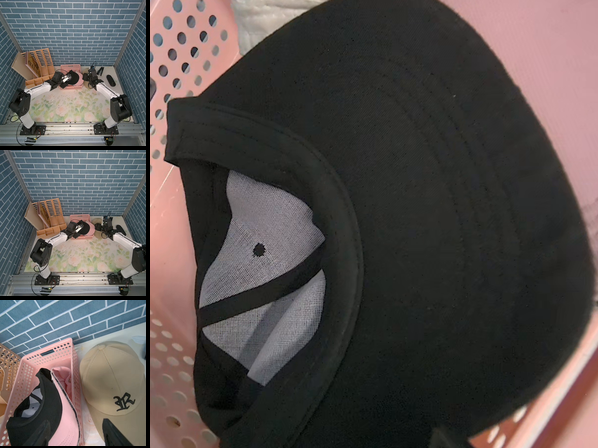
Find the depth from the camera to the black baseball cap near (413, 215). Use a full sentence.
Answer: The z-distance from the camera to the black baseball cap near (413, 215) is 4.8 inches.
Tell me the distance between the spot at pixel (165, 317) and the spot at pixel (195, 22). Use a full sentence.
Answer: The actual distance between the spot at pixel (165, 317) and the spot at pixel (195, 22) is close to 9.0 inches.
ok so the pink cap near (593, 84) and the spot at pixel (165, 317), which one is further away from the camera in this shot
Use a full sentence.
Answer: Seen from the camera, of the pink cap near (593, 84) and the spot at pixel (165, 317) the further one is the spot at pixel (165, 317).
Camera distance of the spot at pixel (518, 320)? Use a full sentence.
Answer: Seen from the camera, the spot at pixel (518, 320) lies at a depth of 4.3 inches.
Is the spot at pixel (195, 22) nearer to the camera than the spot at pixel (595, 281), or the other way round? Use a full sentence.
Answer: Between the spot at pixel (595, 281) and the spot at pixel (195, 22), the one closer to the camera is the spot at pixel (595, 281).
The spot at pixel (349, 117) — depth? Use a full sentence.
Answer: The estimated depth of the spot at pixel (349, 117) from the camera is 5.2 inches.
